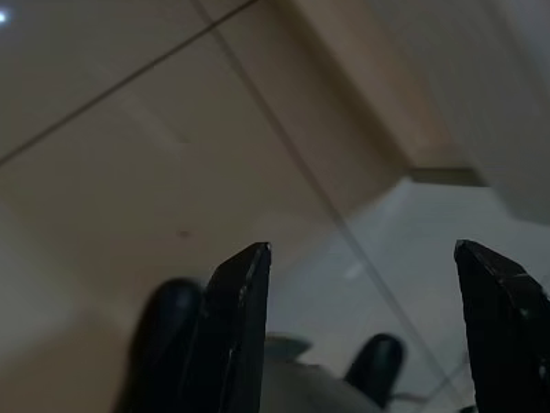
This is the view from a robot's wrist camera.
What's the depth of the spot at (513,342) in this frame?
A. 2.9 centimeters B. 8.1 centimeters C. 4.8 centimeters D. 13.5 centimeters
B. 8.1 centimeters
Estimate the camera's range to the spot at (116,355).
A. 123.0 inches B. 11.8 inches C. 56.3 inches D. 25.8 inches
D. 25.8 inches
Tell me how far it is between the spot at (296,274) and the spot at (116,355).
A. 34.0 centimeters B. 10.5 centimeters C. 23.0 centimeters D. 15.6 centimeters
C. 23.0 centimeters
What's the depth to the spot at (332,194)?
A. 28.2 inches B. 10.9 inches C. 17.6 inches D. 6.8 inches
A. 28.2 inches
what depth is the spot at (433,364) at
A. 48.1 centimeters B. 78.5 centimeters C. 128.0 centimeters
B. 78.5 centimeters
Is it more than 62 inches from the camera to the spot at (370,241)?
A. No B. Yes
A. No
